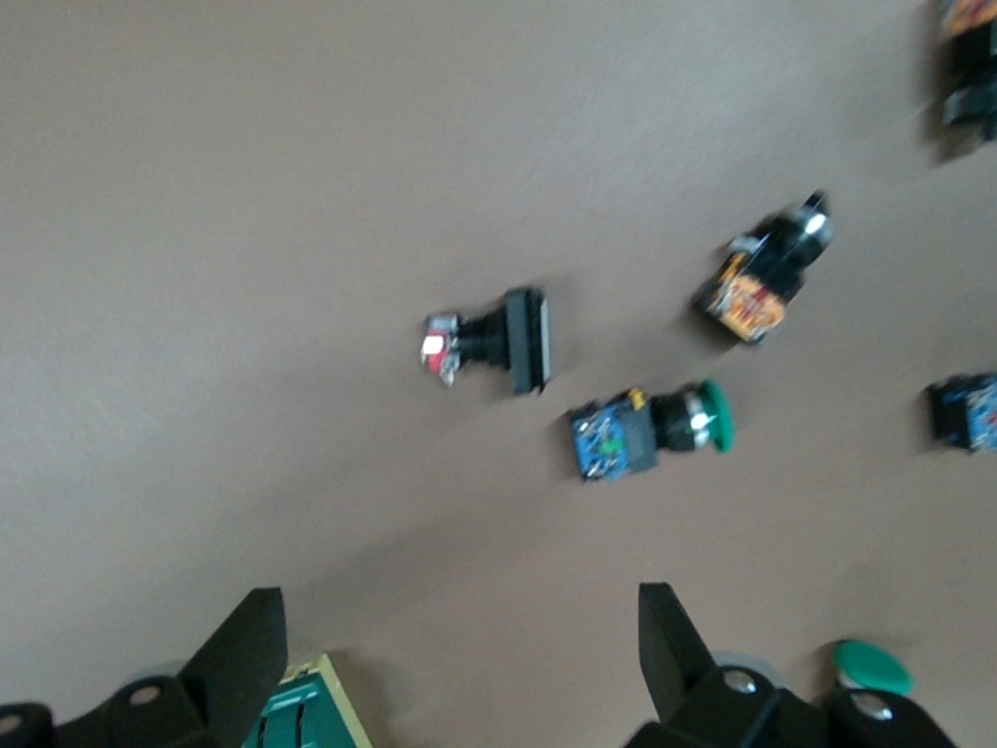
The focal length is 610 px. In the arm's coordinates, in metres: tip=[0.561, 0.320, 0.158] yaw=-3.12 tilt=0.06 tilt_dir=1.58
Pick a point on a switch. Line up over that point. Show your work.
Switch: at (312, 716)
Where the gripper would land: (479, 436)
Gap right in the image ≈ -0.089 m
Gap up in the image ≈ -0.142 m
Image right, in the arm's axes = (cos(yaw), sin(yaw)) = (cos(-3.12), sin(-3.12)) = (-1.000, -0.022)
Image up, in the arm's axes = (-sin(yaw), cos(yaw)) = (0.022, -1.000)
Move = gap right × image right + gap up × image up = -0.089 × (-1.000, -0.022) + (-0.142) × (0.022, -1.000) = (0.086, 0.144) m
Target = tip + move = (0.561, 0.320) + (0.086, 0.144) = (0.647, 0.464) m
Distance to move = √(0.086² + 0.144²) = 0.168 m
Lined up to begin with (within 0.02 m)? 0.168 ≥ 0.02, so no
